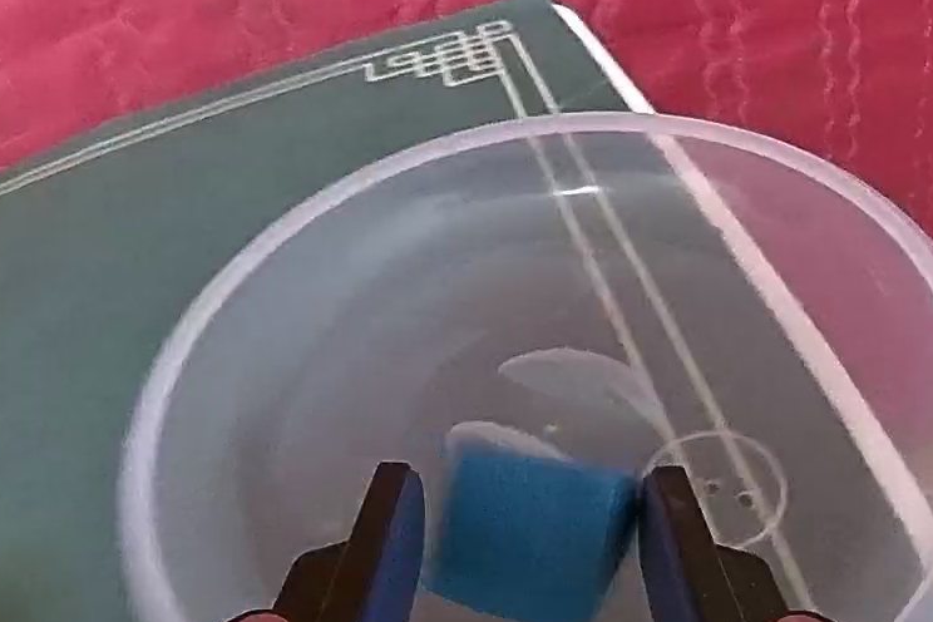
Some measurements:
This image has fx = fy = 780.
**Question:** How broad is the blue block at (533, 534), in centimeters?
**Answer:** about 2.9 centimeters

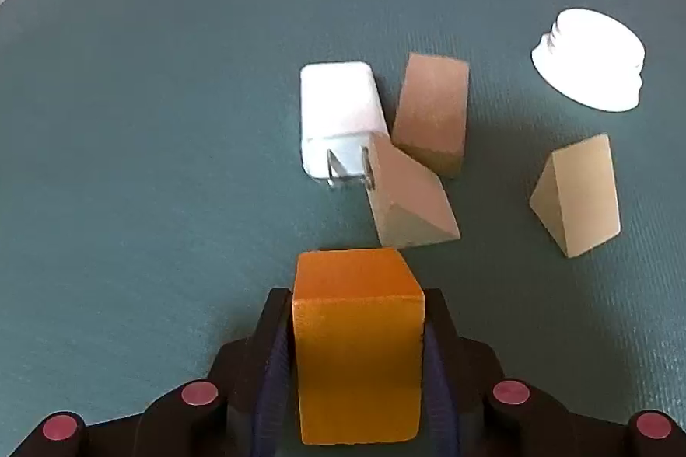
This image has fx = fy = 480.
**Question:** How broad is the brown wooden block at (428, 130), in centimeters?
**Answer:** about 2.7 centimeters

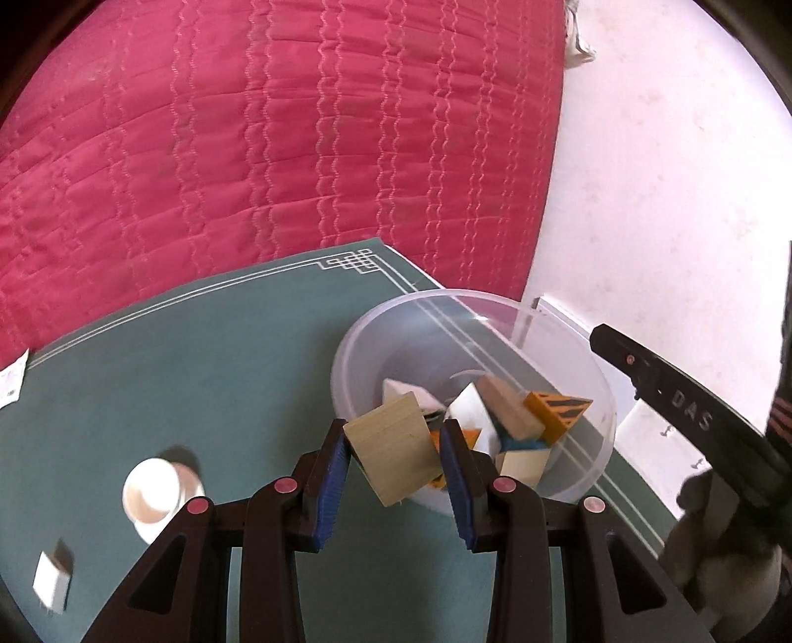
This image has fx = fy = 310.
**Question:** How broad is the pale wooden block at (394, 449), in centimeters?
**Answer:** about 2.9 centimeters

